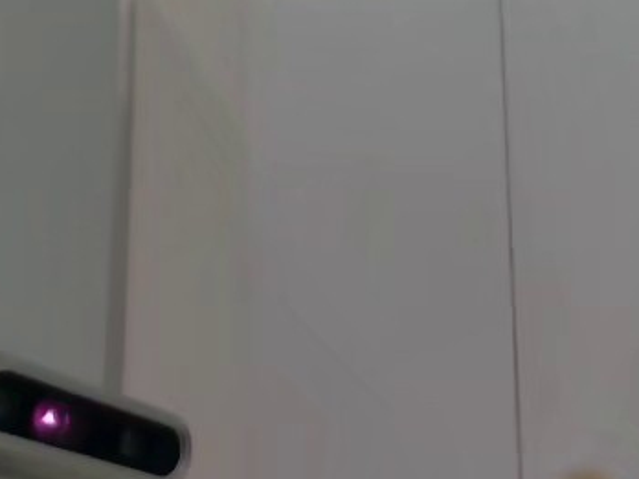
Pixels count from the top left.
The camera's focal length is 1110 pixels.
<question>I wonder if point (x=28, y=35) is further away from the camera than point (x=559, y=325). Yes or no?</question>
<answer>Yes</answer>
<question>Which one is more in the foreground, point (x=386, y=325) or point (x=202, y=90)?</question>
<answer>Point (x=386, y=325)</answer>
<question>How far does point (x=48, y=77) lie from the point of view of this shot?</question>
<answer>About 1.46 m</answer>
